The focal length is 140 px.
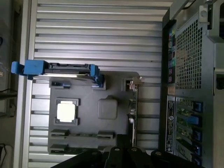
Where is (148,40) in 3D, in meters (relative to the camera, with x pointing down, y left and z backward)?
(-0.116, -0.094, -0.352)

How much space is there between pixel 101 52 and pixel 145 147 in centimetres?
26.1

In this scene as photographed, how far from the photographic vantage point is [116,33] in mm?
354

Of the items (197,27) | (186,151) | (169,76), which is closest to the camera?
(197,27)

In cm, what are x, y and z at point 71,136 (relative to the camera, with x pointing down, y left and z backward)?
(11.6, 9.2, -31.3)

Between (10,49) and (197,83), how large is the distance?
1.35 m

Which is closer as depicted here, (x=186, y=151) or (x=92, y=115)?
(x=186, y=151)

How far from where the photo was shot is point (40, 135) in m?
0.34

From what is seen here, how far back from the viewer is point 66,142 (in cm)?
33.4

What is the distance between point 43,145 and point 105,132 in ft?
0.53

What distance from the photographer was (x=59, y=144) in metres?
0.33

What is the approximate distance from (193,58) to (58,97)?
29.9 cm

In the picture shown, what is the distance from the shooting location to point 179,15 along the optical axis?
0.934ft

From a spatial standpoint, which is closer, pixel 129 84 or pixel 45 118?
pixel 129 84

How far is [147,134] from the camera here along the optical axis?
1.117 ft

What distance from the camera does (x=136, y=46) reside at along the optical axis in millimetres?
352

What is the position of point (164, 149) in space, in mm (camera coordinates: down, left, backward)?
(151, -125, -321)

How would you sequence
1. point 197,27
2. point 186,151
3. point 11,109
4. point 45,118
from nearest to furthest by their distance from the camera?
point 197,27 < point 186,151 < point 45,118 < point 11,109

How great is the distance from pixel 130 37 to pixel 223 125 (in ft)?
0.88

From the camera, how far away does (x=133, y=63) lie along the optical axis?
13.78 inches

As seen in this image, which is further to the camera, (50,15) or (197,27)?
(50,15)

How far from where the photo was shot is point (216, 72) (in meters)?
0.17

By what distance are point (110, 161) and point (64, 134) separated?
263 millimetres
